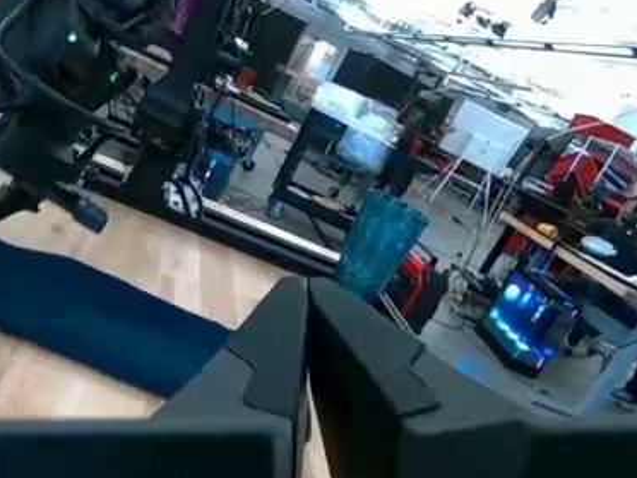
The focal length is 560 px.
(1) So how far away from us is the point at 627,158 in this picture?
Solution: 3.91 m
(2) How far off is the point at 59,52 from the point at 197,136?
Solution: 0.37 m
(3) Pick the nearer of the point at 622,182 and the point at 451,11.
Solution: The point at 622,182
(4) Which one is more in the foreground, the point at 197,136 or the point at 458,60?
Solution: The point at 197,136
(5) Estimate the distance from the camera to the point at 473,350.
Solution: 3.46 m
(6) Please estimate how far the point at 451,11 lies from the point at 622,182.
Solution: 2.05 m
